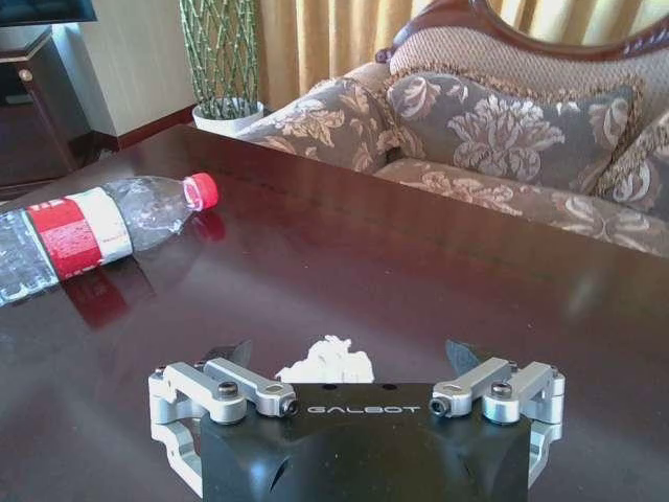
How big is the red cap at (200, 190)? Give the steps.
True size ≈ 3.2 cm
Edge pixels: (194, 174), (207, 207)
Apparent size = √((207 - 194)² + (207 - 174)²) = 35 px
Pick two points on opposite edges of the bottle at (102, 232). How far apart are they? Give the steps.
True size ≈ 5.7 cm
Edge pixels: (88, 191), (113, 260)
Apparent size = √((113 - 88)² + (260 - 191)²) = 73 px
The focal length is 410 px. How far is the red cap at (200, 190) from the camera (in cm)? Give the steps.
Distance from the camera = focal length · true size / apparent size = 410 · 3.2 / 35 = 37.5 cm
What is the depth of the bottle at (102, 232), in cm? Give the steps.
Distance from the camera = focal length · true size / apparent size = 410 · 5.7 / 73 = 32.0 cm
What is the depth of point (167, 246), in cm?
36.3
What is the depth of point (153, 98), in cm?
240.6
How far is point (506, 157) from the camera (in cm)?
118.8
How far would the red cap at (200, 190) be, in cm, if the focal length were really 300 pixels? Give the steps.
Distance from the camera = focal length · true size / apparent size = 300 · 3.2 / 35 = 27.4 cm
